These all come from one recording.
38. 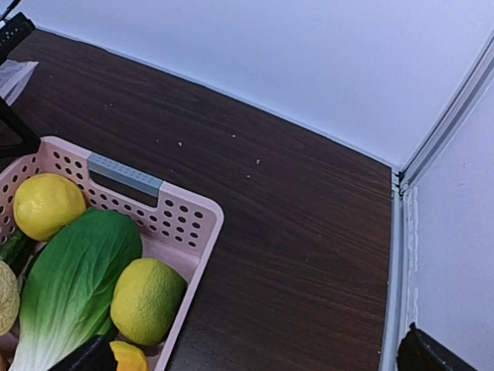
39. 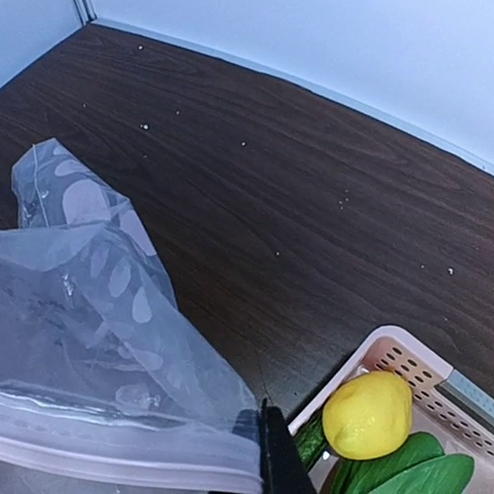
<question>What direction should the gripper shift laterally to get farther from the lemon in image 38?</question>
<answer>Right</answer>
